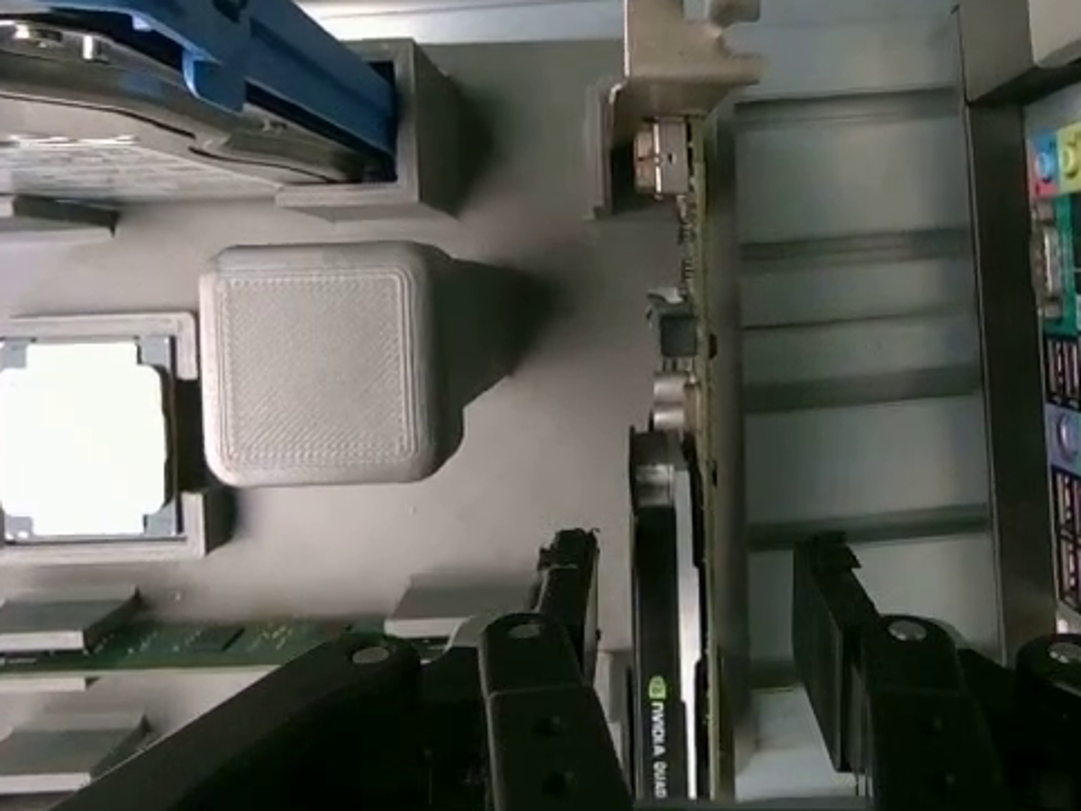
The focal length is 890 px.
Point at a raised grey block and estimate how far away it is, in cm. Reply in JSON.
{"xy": [322, 362], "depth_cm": 10.3}
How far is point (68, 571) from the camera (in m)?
0.240
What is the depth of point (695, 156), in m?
0.165
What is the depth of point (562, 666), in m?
0.096
